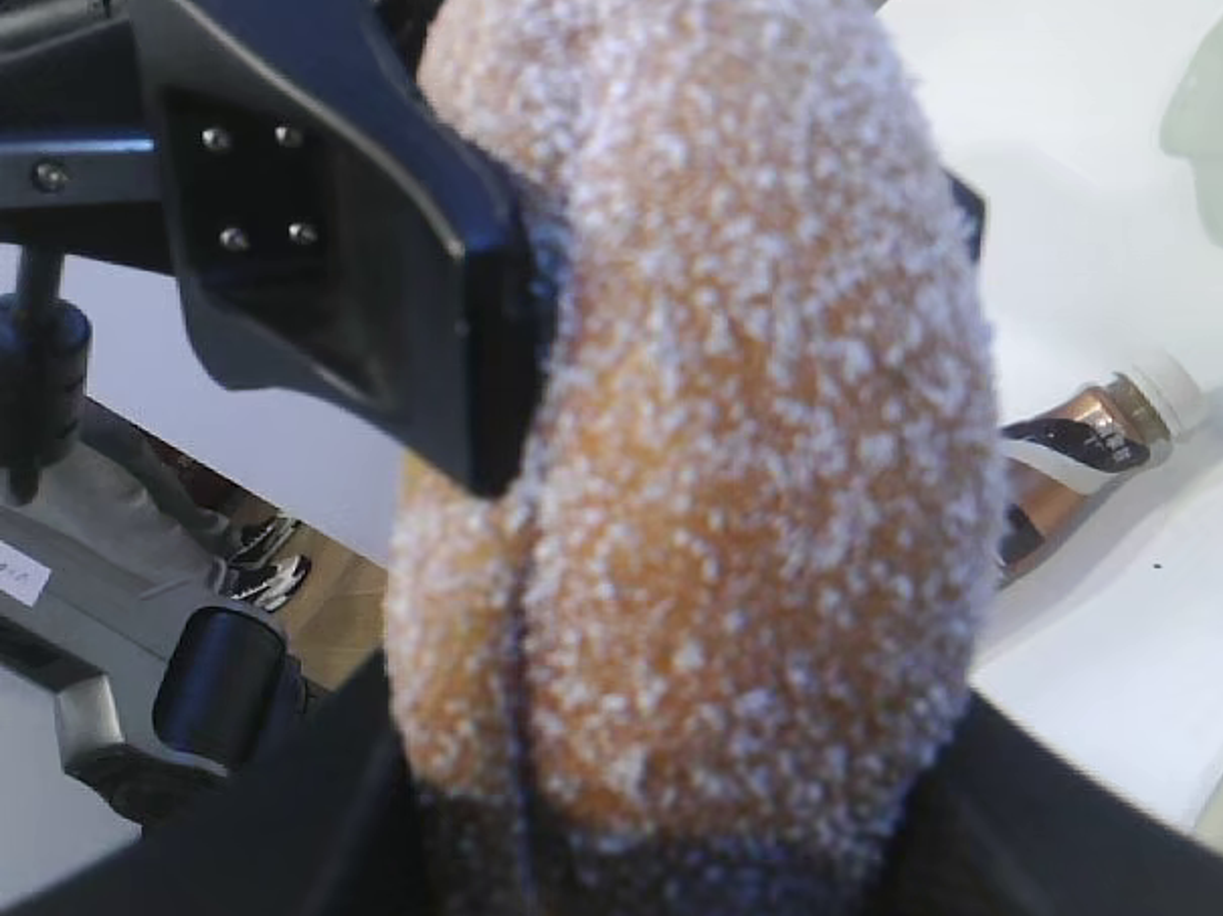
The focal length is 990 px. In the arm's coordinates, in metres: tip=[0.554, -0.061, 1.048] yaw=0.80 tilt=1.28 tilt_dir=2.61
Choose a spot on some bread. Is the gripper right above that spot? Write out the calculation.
Bread: pixel (680, 662)
Going straight down, the gripper lands: below the image
Offset right in the image ≈ 0.030 m
Offset up in the image ≈ -0.034 m, after correcting for the viewing angle (in raw pixels, the point is above the landing spot)
Image right, in the arm's axes = (cos(yaw), sin(yaw)) = (cos(0.80), sin(0.80)) = (0.697, 0.717)
Image up, in the arm's axes = (-sin(yaw), cos(yaw)) = (-0.717, 0.697)
Move = offset right × image right + offset up × image up = 0.030 × (0.697, 0.717) + (-0.034) × (-0.717, 0.697) = (0.045, -0.002) m
New position = tip + move = (0.554, -0.061) + (0.045, -0.002) = (0.599, -0.063) m
Distance to move = √(0.045² + (-0.002)²) = 0.045 m
Lined up (within 0.02 m)? 0.045 ≥ 0.02, so no
